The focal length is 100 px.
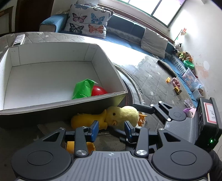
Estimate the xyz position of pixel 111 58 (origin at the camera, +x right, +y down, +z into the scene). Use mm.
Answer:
(-4, -159, 394)

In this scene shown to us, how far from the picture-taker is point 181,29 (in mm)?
1724

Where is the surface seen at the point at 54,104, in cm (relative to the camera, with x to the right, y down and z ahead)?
(-8.2, 0.9, 13.0)

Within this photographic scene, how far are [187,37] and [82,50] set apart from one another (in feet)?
8.605

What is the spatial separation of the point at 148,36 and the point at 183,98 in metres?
1.637

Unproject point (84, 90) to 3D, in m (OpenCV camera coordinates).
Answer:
(-0.056, -0.014, 0.203)

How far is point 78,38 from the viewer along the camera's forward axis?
1.328 feet

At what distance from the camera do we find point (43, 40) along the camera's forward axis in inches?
12.36

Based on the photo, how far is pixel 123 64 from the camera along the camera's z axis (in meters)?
0.399

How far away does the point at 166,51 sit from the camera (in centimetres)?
189.5

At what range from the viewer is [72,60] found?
287 mm

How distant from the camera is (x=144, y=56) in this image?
56.1 cm

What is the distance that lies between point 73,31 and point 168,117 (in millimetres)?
1451

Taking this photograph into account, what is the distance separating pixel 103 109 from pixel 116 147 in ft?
0.282

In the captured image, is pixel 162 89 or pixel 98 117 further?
pixel 162 89

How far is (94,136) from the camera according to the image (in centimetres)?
10.6

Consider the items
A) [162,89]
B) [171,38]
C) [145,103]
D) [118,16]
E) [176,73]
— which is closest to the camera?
[145,103]

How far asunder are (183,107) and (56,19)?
1.436 meters

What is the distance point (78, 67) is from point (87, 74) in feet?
0.130

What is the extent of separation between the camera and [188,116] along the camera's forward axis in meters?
0.375

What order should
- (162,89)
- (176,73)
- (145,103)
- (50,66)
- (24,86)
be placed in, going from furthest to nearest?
(176,73), (162,89), (145,103), (50,66), (24,86)

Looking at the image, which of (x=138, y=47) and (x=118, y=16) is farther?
(x=138, y=47)

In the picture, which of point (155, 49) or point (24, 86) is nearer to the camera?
point (24, 86)
